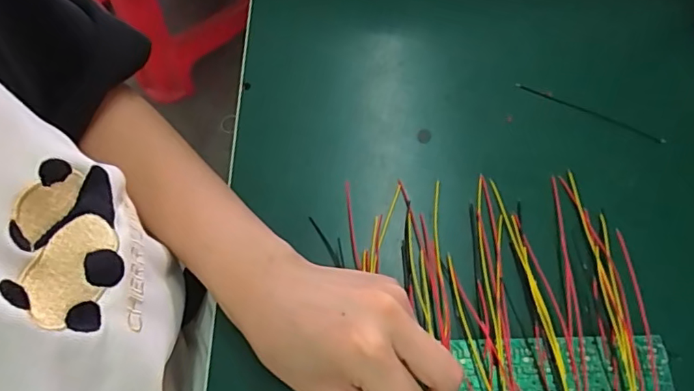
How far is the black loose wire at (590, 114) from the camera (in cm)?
37.3
